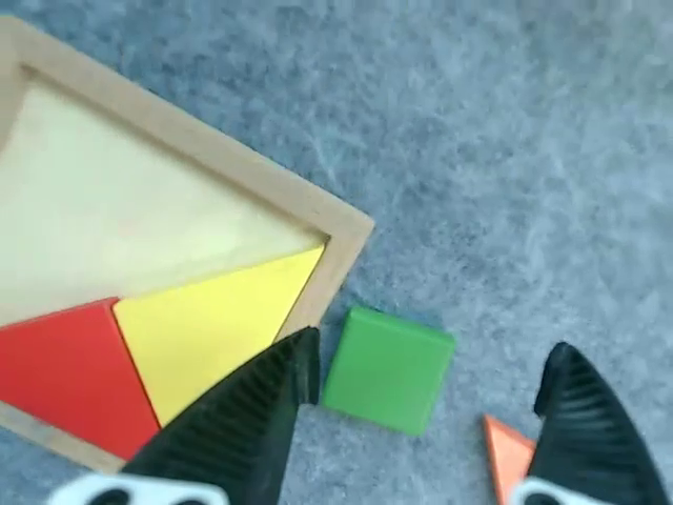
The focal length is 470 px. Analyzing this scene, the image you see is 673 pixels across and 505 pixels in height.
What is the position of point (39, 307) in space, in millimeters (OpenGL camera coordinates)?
(-101, -18, -155)

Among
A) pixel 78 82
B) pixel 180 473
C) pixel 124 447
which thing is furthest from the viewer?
pixel 124 447

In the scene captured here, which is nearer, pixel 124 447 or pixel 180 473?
pixel 180 473

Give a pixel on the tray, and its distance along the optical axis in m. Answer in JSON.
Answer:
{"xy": [348, 244], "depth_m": 0.145}

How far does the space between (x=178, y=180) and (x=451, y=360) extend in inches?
4.20

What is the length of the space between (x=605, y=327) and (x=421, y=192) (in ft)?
0.253

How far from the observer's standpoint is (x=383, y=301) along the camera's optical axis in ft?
0.516

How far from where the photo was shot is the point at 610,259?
0.507 ft

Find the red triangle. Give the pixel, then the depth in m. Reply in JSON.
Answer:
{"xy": [59, 367], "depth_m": 0.152}

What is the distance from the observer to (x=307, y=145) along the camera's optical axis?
14.9cm

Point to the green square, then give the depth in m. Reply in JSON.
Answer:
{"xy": [387, 367], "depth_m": 0.152}

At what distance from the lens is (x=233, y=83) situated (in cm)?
14.5

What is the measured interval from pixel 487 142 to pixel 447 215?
1.00 inches

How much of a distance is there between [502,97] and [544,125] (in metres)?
0.016

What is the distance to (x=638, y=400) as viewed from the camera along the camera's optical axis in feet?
0.540

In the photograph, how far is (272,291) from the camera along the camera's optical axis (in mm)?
147

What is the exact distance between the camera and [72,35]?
142mm

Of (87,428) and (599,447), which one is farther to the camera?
(87,428)

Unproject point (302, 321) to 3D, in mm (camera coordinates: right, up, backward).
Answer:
(-15, -22, -150)

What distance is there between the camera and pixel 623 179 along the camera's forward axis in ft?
0.491
